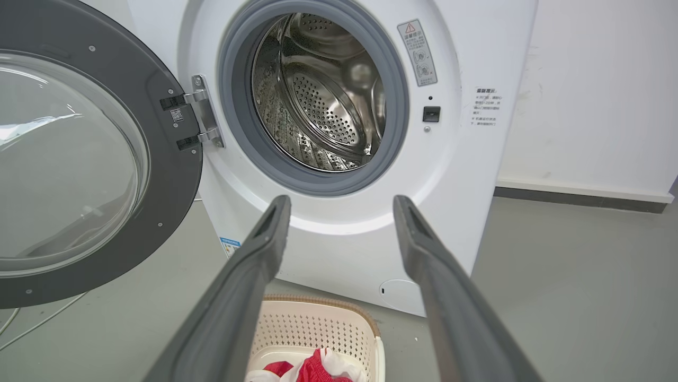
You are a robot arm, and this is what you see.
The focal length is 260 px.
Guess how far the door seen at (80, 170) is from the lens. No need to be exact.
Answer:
around 38 centimeters
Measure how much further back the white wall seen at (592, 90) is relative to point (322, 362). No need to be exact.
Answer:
around 20 centimeters
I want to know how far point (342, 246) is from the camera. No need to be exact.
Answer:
around 55 centimeters
